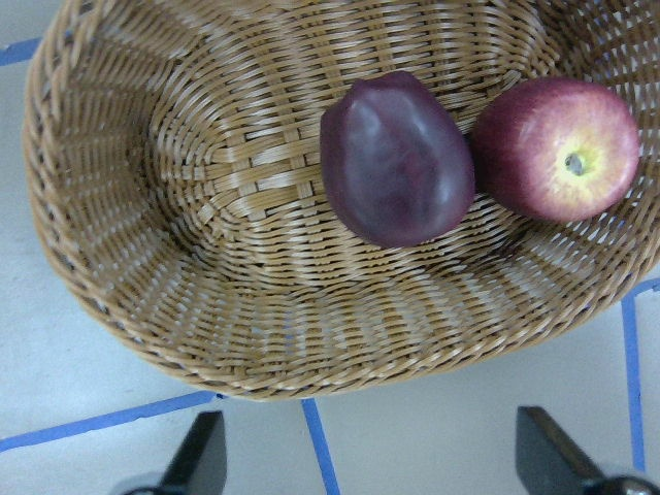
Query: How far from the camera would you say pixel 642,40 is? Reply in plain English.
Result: 0.262 metres.
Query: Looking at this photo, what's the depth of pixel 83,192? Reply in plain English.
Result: Around 0.245 metres.
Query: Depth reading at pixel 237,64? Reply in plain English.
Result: Looks like 0.275 metres.
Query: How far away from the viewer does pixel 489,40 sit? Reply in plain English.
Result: Its depth is about 0.283 metres.
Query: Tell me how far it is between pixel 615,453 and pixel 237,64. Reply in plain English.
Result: 0.395 metres or so.
